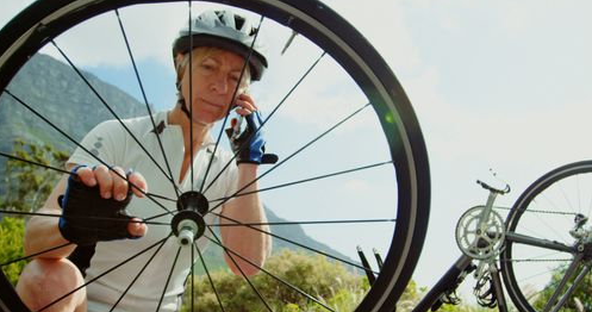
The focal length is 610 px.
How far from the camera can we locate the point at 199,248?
1.95 m

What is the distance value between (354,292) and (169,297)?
440cm

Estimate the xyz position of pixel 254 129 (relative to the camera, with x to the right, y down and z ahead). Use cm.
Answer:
(-13, -8, 183)

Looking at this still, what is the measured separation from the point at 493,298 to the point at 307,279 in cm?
668

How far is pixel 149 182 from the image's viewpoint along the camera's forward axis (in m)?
2.03

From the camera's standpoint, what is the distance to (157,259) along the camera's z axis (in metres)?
2.03

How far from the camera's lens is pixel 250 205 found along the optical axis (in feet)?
6.58

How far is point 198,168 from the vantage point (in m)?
2.14

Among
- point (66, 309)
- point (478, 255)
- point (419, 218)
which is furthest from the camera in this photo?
point (478, 255)

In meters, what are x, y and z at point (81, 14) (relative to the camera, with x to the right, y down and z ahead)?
(-0.50, -0.33, 1.42)

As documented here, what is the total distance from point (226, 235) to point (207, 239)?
0.15 m

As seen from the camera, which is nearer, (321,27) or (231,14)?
(321,27)

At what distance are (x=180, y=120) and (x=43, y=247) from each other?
69 centimetres

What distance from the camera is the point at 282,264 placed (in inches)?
381

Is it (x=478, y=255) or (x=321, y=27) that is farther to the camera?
(x=478, y=255)

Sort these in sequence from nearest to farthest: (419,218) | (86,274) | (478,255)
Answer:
(419,218) < (86,274) < (478,255)

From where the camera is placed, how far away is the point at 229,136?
74.2 inches

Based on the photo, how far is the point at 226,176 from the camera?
7.11ft

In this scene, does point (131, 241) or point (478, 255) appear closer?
point (131, 241)

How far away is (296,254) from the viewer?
10.1 metres

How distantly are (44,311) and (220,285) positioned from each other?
906 cm

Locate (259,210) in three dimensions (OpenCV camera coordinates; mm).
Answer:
(-124, 182, 2030)

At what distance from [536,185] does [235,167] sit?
1.85 meters
